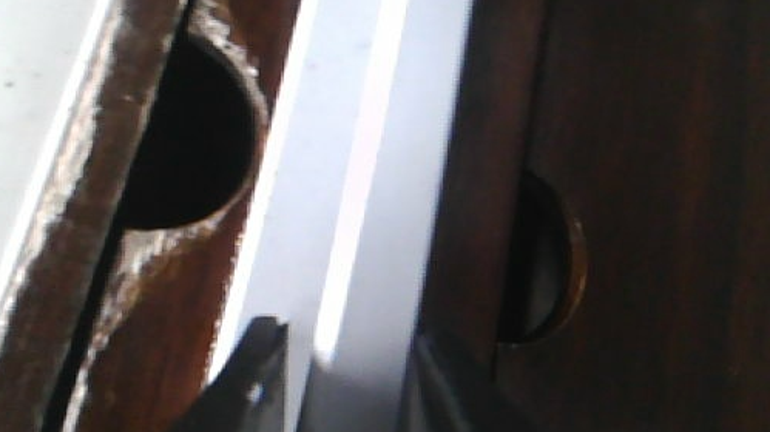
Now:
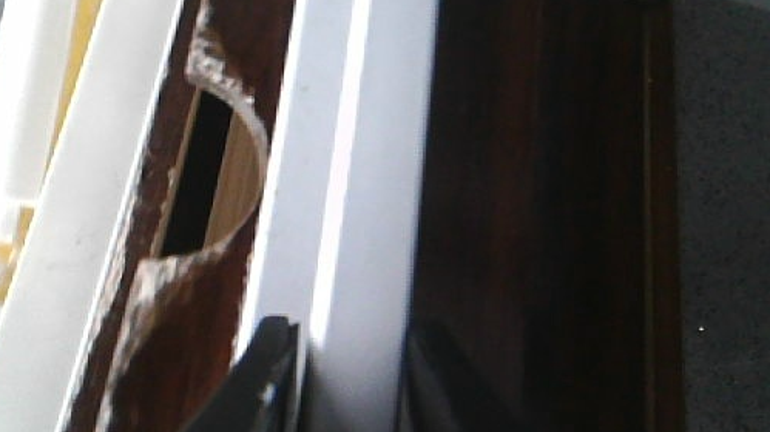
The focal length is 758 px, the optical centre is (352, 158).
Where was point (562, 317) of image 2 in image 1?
[736, 290]
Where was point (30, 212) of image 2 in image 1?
out of view
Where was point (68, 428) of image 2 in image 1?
out of view
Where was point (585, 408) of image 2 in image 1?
[759, 424]
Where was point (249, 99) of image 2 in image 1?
moved
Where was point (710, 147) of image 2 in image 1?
out of view
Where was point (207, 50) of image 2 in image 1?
moved
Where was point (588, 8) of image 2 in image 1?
out of view
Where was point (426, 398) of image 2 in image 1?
on the gripper
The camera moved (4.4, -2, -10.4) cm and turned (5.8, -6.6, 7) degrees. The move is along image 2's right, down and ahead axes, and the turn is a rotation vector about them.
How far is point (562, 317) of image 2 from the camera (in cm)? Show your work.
Same point in image 1: (736, 290)
Lens distortion: small
With the camera's turn undone = (736, 290) rotated by (-5.8, 6.6, -7) degrees = (883, 325)
Shift in x = 883 - 562 = 321 px
Pixels from centre = 883 - 352 = 531 px
Depth = (focal length × move right - pixels from centre × move ahead) / shift = (758 × 4.4 - 531 × (-10.4)) / 321 = (3335.2 - (-5522.4)) / 321 = 8857.6 / 321 = 27.6 cm
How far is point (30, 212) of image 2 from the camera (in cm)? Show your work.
Same point in image 1: out of view, so can't triangulate
Estimated depth ≈ 25.6 cm
